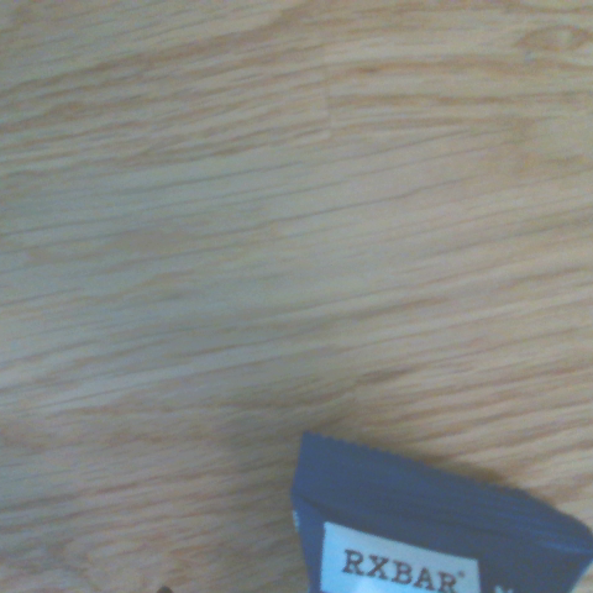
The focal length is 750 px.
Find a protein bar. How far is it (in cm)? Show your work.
Position in the image: (429, 530)
Edge pixels: (293, 513), (561, 513)
Size in the image = 561 - 293 = 268 px
Real size ≈ 5.6 cm
Depth = focal length · real size / size in the image = 750 · 5.6 / 268 = 15.7 cm
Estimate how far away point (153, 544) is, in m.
0.161
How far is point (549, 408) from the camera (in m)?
0.164
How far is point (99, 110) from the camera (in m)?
0.163
